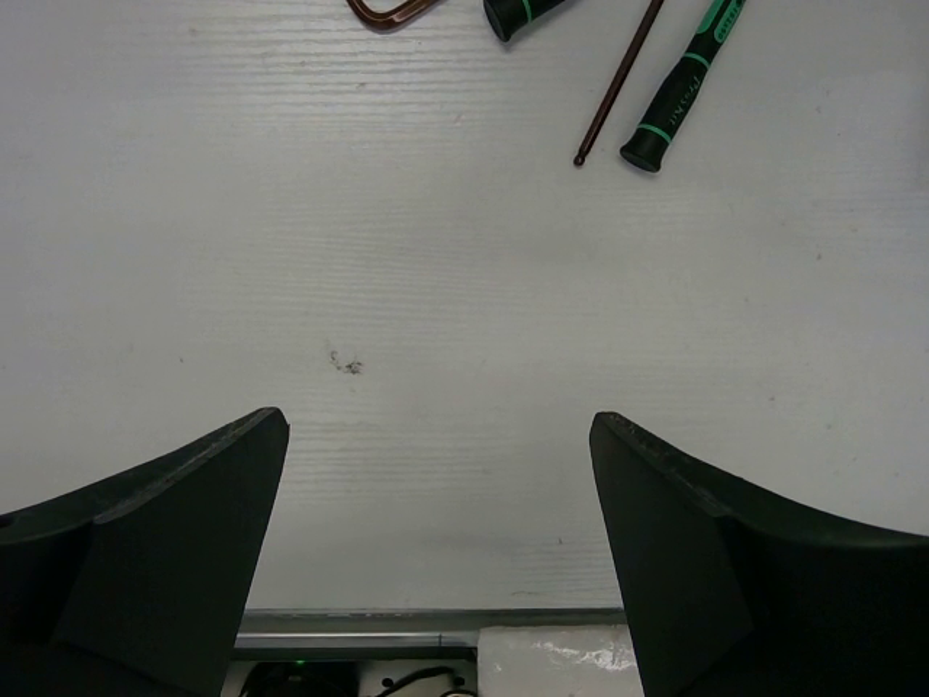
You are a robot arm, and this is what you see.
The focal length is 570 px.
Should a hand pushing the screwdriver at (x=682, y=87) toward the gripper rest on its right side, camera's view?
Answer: yes
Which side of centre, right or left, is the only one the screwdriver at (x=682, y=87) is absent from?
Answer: left
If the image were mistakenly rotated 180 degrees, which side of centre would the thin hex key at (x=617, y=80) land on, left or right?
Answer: left
